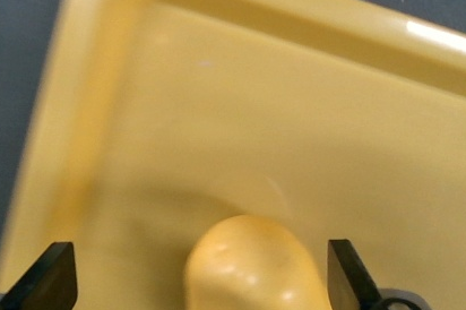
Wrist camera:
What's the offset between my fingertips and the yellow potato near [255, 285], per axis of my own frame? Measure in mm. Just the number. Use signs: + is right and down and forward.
(+20, +11, +10)
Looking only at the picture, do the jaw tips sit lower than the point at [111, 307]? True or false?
false
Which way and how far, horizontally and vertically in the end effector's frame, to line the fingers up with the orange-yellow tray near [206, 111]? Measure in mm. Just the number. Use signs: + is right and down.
(-1, -55)
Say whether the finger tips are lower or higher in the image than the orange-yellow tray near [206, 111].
lower
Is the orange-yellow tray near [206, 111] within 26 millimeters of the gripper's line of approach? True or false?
false
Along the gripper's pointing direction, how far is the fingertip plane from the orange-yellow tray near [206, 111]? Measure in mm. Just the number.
50
